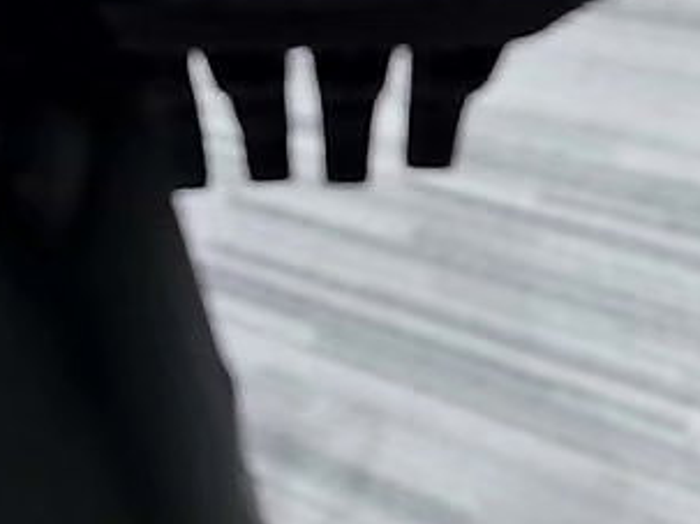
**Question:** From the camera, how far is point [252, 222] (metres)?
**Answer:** It's 0.720 m away.

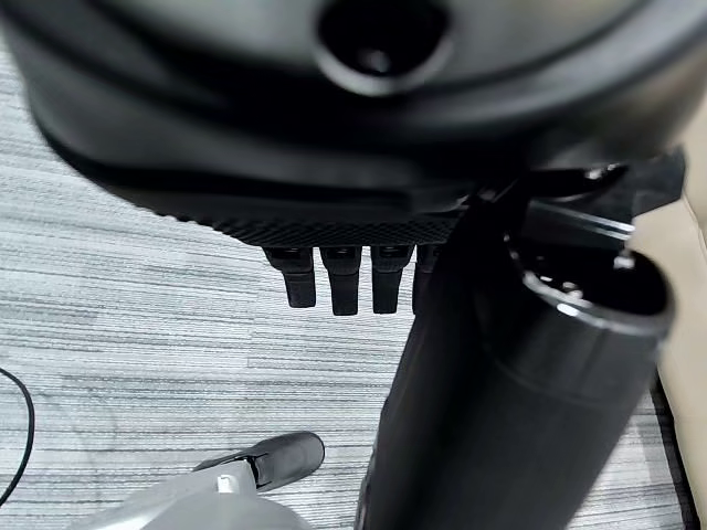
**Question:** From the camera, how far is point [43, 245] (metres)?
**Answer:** It's 0.575 m away.

